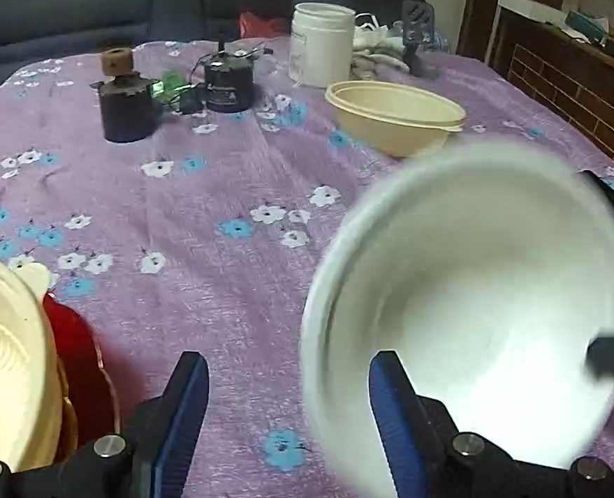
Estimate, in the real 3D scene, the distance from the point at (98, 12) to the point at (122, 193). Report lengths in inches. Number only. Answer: 50.6
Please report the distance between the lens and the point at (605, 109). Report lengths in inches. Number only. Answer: 35.9
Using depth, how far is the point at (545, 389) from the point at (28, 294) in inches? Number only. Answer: 9.0
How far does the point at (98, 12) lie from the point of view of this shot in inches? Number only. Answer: 47.2
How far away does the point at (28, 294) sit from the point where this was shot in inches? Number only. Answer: 5.8
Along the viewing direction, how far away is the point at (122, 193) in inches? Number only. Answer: 13.4
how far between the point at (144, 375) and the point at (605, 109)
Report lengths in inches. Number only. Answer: 48.1
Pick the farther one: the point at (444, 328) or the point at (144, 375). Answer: point at (144, 375)
